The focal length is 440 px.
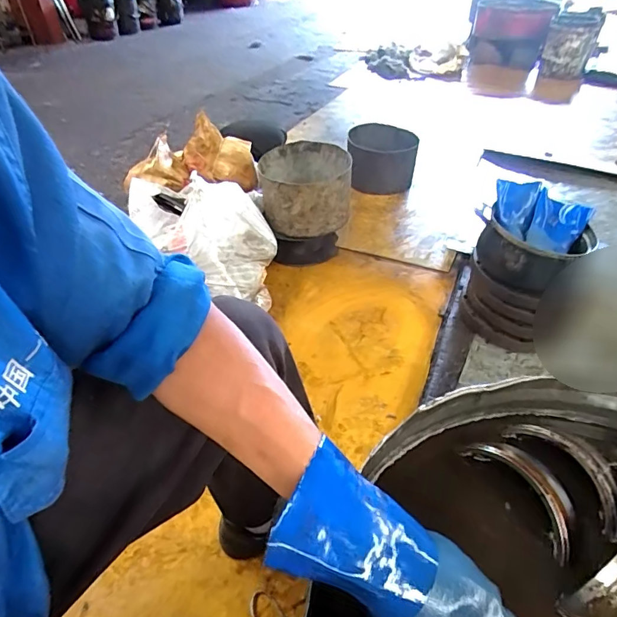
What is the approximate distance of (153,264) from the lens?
35.1cm

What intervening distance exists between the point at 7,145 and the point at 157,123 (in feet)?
7.06

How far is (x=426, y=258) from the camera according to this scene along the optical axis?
4.630 feet

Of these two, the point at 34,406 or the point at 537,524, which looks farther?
the point at 537,524

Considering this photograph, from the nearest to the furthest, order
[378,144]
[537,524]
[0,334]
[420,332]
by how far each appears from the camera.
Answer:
[0,334], [537,524], [420,332], [378,144]

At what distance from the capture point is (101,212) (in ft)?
1.04

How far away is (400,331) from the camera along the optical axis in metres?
1.18

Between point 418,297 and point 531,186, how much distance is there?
404 millimetres

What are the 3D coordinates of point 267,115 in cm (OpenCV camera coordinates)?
(-22.2, -105.9, 239.5)

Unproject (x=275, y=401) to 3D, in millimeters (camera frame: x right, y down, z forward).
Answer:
(-27, 77, 366)

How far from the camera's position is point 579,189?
1.63 metres

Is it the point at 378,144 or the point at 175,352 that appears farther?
the point at 378,144

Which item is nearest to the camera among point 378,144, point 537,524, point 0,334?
point 0,334

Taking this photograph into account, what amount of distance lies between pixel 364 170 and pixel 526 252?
861 millimetres

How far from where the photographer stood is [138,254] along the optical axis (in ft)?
1.13

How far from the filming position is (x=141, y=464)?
426mm

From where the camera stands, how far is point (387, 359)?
1.11 metres

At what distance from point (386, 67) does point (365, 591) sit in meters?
2.81

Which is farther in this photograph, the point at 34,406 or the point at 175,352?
the point at 175,352

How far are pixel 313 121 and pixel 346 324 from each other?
57.02 inches

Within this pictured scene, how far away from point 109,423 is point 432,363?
0.83 meters

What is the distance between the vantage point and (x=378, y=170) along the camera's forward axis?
1636mm

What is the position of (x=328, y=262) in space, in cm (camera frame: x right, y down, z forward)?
(6.5, -15.0, 141.3)
